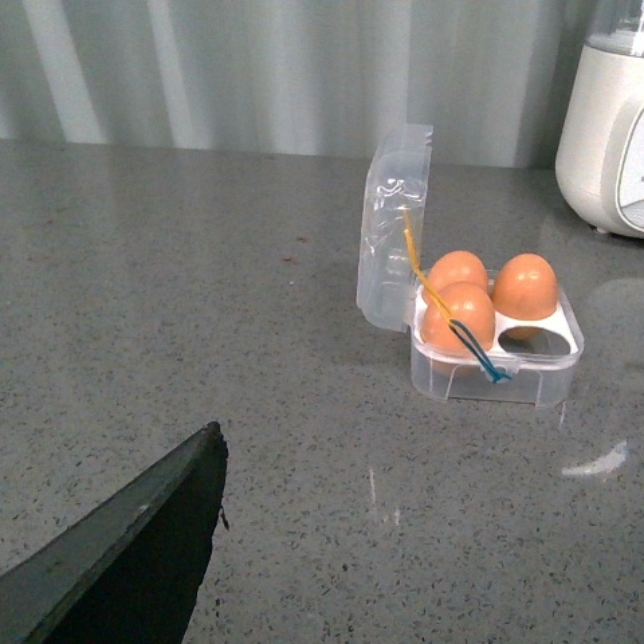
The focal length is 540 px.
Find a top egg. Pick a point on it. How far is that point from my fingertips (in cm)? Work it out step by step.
Where the fingertips would meet: at (443, 443), depth: about 10.2 cm
Top egg: at (526, 282), depth: about 33.4 cm
Ahead = object depth - fingertip depth = 33.4 - 10.2 = 23.2 cm
Right of the fingertips: about 7.2 cm
Down from the fingertips: about -5.1 cm
Straight-line distance = sqrt(ahead^2 + right^2 + down^2) = sqrt(23.2^2 + 7.2^2 + (-5.1)^2) = 24.8 cm
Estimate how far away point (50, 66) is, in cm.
70.2
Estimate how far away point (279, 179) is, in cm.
65.6
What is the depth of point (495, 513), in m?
0.252
